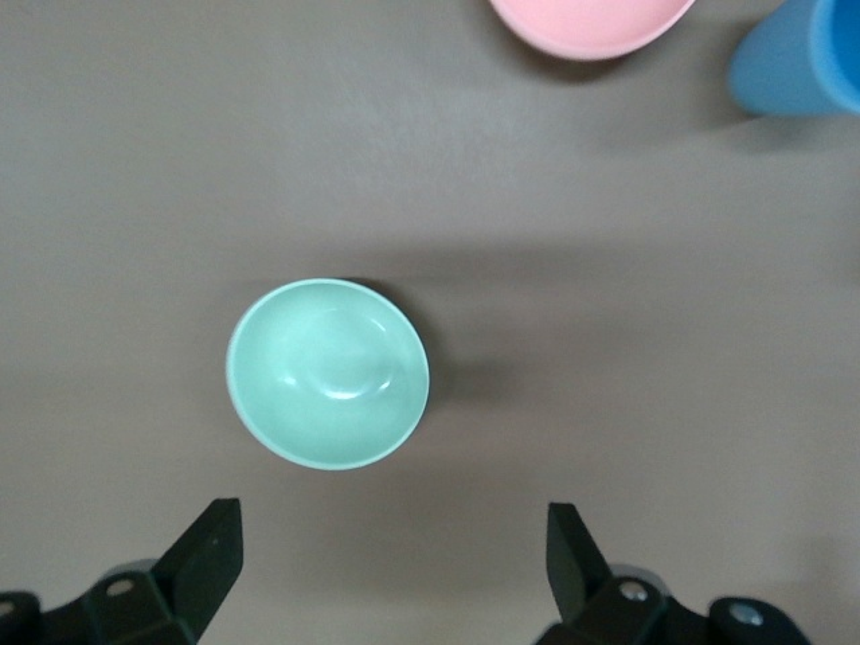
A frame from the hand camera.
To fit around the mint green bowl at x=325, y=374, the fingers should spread 137mm.
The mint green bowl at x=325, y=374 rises 48mm from the tabletop.
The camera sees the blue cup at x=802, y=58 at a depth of 256mm.
